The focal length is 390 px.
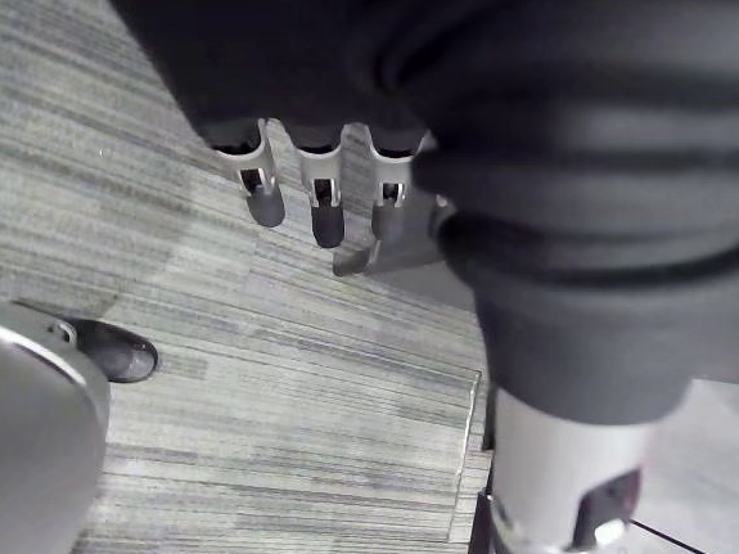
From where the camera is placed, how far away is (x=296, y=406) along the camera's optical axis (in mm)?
601

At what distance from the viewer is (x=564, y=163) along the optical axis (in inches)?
1.99

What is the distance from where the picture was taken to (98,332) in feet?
1.53

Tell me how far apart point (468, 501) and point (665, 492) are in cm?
33.4

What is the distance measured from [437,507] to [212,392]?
1.513 ft

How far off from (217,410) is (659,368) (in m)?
0.59

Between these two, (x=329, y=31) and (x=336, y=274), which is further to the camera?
(x=336, y=274)

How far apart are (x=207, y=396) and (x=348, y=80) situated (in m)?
0.56

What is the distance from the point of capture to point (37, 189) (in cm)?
45.5

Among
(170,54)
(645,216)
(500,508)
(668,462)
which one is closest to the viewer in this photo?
(645,216)

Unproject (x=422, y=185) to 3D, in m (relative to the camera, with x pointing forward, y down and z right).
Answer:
(0.073, -0.017, 0.010)

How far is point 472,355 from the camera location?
2.434ft

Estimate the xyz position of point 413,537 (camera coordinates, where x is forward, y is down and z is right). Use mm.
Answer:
(687, 466, 78)

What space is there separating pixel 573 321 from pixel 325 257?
0.56 meters

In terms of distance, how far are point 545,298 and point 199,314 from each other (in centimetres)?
54.0

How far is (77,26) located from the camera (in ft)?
1.52

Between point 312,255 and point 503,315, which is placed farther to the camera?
point 312,255

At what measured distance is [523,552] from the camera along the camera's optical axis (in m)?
0.10

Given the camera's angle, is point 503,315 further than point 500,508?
No

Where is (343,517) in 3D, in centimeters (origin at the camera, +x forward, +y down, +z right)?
(63.6, 39.7, -4.3)

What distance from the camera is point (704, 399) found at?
1.671 feet

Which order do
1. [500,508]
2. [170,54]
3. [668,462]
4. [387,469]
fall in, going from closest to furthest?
1. [170,54]
2. [500,508]
3. [668,462]
4. [387,469]

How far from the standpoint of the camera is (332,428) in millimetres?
627
